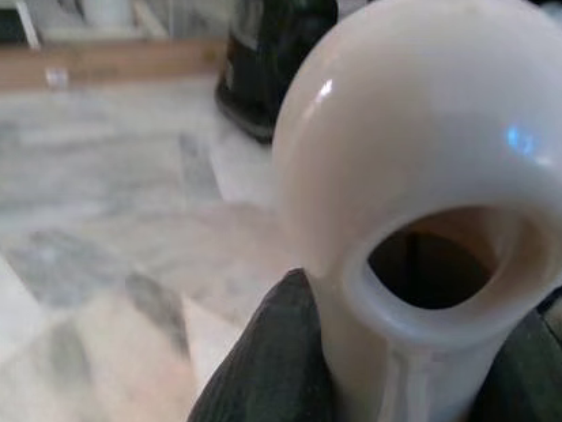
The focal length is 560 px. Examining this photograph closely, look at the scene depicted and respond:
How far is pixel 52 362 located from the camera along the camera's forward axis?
0.97 m

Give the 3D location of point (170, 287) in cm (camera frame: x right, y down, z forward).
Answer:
(-21.3, 15.2, 110.8)

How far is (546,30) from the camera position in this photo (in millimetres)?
60

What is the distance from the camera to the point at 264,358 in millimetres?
66

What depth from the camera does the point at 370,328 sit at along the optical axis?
0.06 m

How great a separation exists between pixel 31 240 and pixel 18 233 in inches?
1.36

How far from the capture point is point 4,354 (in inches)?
38.26

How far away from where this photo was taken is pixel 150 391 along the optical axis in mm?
944

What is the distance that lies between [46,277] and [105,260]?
0.11 meters

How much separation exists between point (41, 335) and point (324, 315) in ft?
3.45

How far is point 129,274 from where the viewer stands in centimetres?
112.4

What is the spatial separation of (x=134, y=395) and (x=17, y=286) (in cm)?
32.2

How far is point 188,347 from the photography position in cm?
101.1

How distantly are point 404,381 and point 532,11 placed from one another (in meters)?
0.04

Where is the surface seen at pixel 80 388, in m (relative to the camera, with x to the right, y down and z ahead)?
(-0.328, 0.294, 0.937)

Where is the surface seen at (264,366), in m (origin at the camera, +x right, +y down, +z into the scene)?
(-0.002, 0.018, 0.065)

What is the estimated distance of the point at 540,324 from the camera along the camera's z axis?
0.231ft
